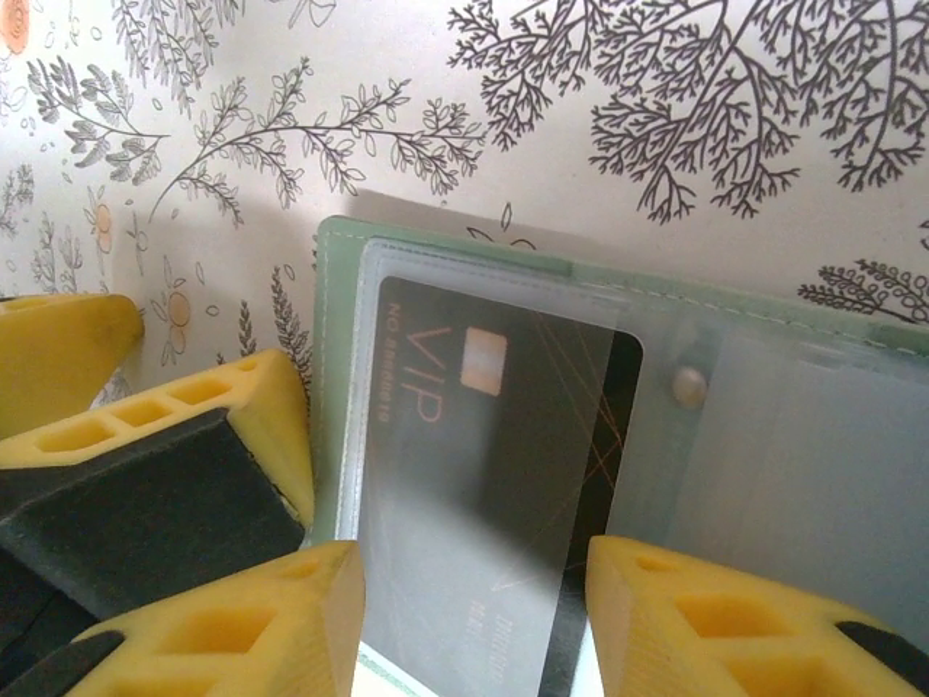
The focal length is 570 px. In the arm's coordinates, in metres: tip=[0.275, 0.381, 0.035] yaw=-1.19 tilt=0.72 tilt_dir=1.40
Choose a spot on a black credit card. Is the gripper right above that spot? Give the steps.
Black credit card: at (501, 402)
Going straight down, the gripper lands at: (516, 537)
Error right in the image ≈ -0.002 m
Error up in the image ≈ 0.025 m
Image right, in the arm's axes = (cos(yaw), sin(yaw)) = (cos(-1.19), sin(-1.19)) = (0.372, -0.928)
Image up, in the arm's axes = (-sin(yaw), cos(yaw)) = (0.928, 0.372)
Move = error right × image right + error up × image up = -0.002 × (0.372, -0.928) + 0.025 × (0.928, 0.372) = (0.022, 0.011) m
Target = tip + move = (0.275, 0.381) + (0.022, 0.011) = (0.297, 0.392) m
Distance to move = √(0.022² + 0.011²) = 0.025 m
Lined up (within 0.02 m)? 0.025 ≥ 0.02, so no
